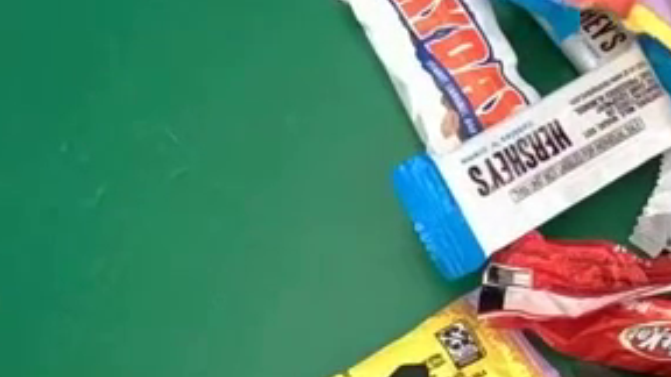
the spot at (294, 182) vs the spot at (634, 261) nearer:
the spot at (634, 261)
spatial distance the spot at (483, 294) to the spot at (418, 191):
32 millimeters
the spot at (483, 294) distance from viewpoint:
193 millimeters
